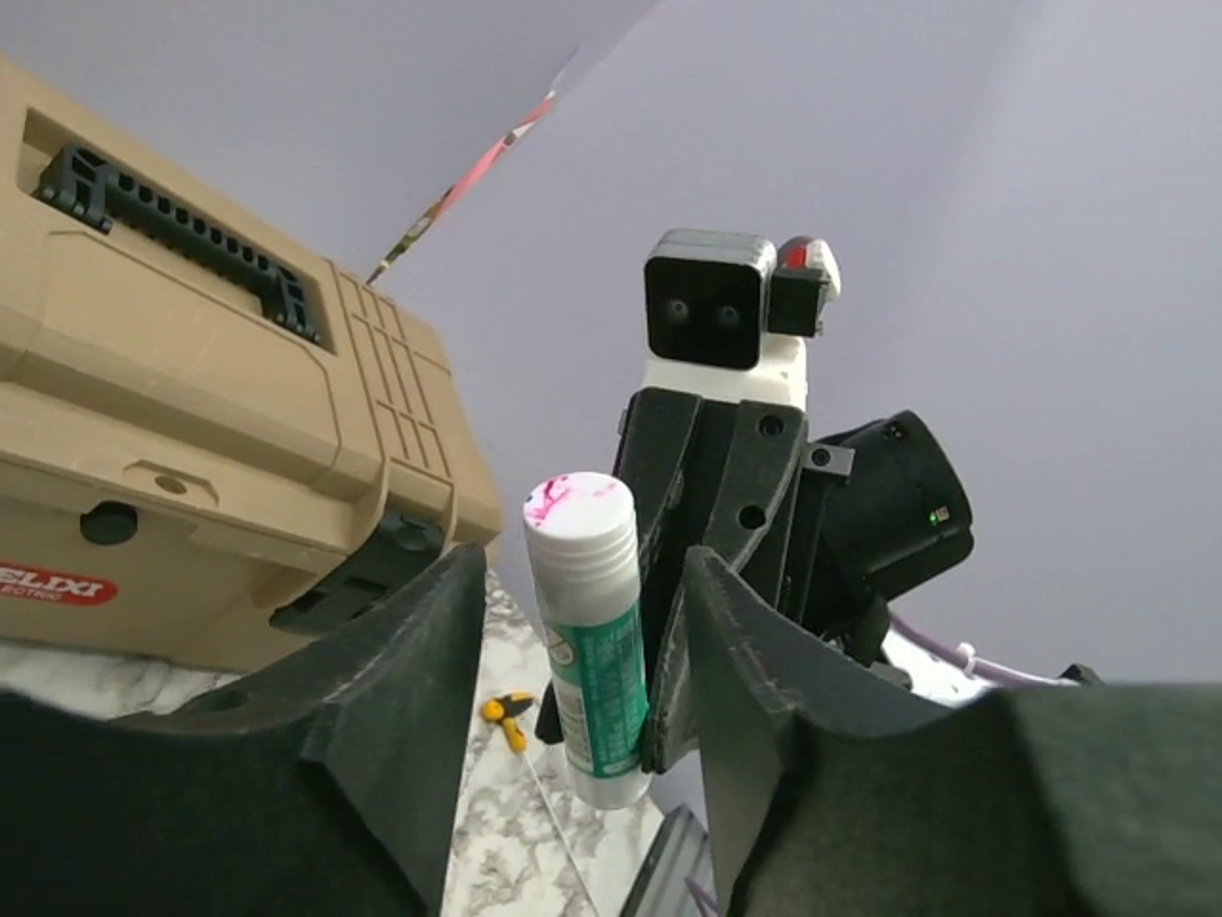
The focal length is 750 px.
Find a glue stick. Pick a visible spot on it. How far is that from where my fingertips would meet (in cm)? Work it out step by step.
Where the fingertips would meet: at (583, 562), depth ≈ 14.9 cm
Glue stick: at (579, 514), depth ≈ 12.7 cm
Ahead = object depth - fingertip depth = 12.7 - 14.9 = -2.2 cm
Right of the fingertips ≈ 0.0 cm
Down from the fingertips ≈ -1.1 cm
Straight-line distance = √(ahead² + right² + down²) = √((-2.2)² + 0.0² + (-1.1)²) = 2.5 cm
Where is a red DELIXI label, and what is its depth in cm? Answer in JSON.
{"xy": [35, 583], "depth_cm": 37.6}
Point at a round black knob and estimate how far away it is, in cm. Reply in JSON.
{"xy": [111, 524], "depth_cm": 35.2}
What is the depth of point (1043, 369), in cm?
72.3
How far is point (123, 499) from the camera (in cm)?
32.2
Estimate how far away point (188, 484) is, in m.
0.344
